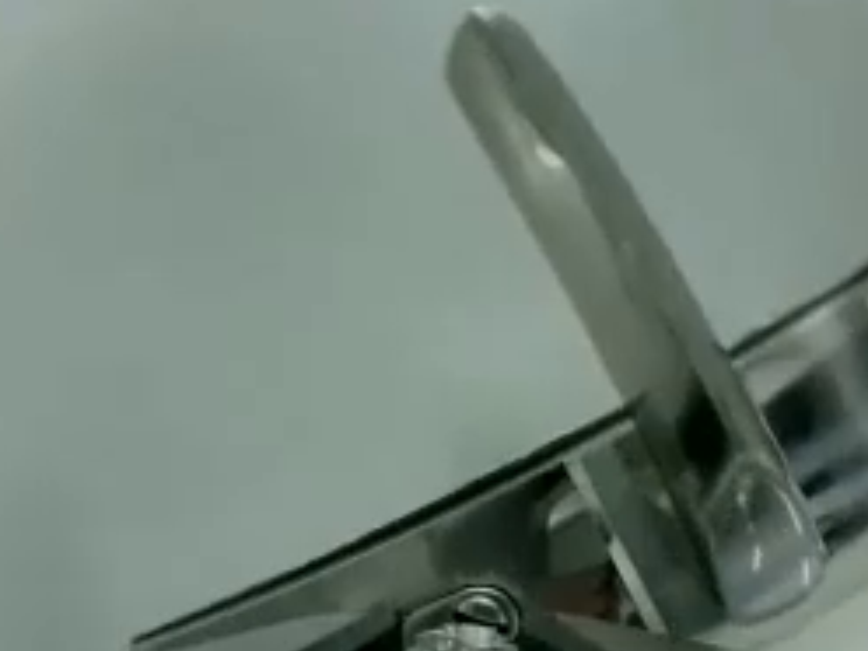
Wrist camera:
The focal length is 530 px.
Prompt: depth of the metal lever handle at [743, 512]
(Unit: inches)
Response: 3.4

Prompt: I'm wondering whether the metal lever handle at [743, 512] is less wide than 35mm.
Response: Yes.

